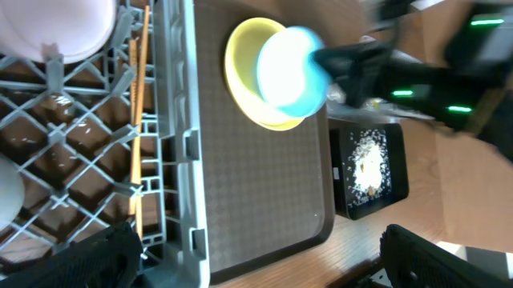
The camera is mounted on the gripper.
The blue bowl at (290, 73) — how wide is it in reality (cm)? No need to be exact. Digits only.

10

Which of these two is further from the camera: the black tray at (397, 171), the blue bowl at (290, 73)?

black tray

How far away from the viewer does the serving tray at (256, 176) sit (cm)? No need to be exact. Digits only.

41

